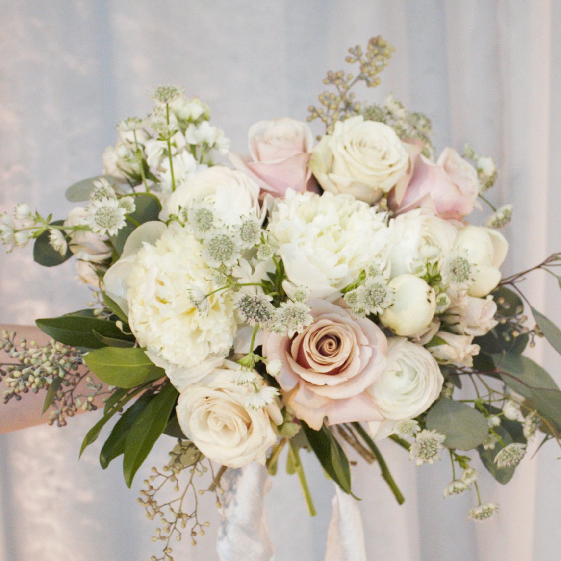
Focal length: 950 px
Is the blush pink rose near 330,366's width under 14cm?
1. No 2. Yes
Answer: 2.
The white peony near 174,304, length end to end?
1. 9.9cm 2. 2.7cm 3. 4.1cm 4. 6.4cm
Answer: 1.
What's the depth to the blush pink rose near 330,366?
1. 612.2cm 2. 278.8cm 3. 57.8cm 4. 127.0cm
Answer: 3.
